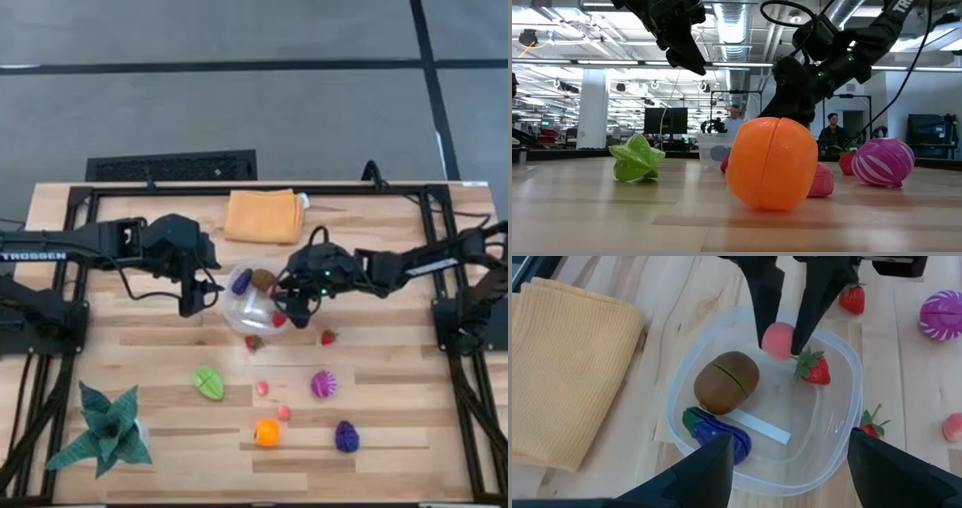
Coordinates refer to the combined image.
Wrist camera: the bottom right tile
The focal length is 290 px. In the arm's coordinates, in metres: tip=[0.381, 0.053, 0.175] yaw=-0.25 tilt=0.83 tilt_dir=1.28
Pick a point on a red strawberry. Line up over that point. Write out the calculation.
Red strawberry: pixel (813, 369)
Going straight down, the gripper lands at: (769, 495)
Offset right in the image: about 0.047 m
Offset up in the image: about 0.122 m
Image right, in the arm's axes = (cos(yaw), sin(yaw)) = (cos(-0.25), sin(-0.25)) = (0.969, -0.247)
Image up, in the arm's axes = (-sin(yaw), cos(yaw)) = (0.247, 0.969)
Move = offset right * image right + offset up * image up = 0.047 * (0.969, -0.247) + 0.122 * (0.247, 0.969) = (0.076, 0.107) m
Goal = tip + move = (0.381, 0.053) + (0.076, 0.107) = (0.457, 0.160) m
Length of the move = sqrt(0.076^2 + 0.107^2) = 0.131 m
Lined up to begin with (within 0.02 m)? 0.131 >= 0.02, so no
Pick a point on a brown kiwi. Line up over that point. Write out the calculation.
Brown kiwi: pixel (727, 383)
Going straight down, the gripper lands at: (769, 495)
Offset right in the image: about -0.039 m
Offset up in the image: about 0.095 m
Image right, in the arm's axes = (cos(yaw), sin(yaw)) = (cos(-0.25), sin(-0.25)) = (0.969, -0.247)
Image up, in the arm's axes = (-sin(yaw), cos(yaw)) = (0.247, 0.969)
Move = offset right * image right + offset up * image up = -0.039 * (0.969, -0.247) + 0.095 * (0.247, 0.969) = (-0.014, 0.102) m
Goal = tip + move = (0.381, 0.053) + (-0.014, 0.102) = (0.367, 0.155) m
Length of the move = sqrt((-0.014)^2 + 0.102^2) = 0.103 m
Lined up to begin with (within 0.02 m)? 0.103 >= 0.02, so no
